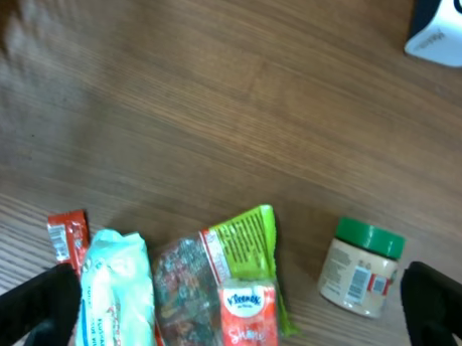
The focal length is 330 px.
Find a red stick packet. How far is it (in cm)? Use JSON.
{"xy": [67, 229], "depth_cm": 31.0}
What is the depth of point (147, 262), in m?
0.285
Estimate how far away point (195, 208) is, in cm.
33.6
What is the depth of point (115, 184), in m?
0.322
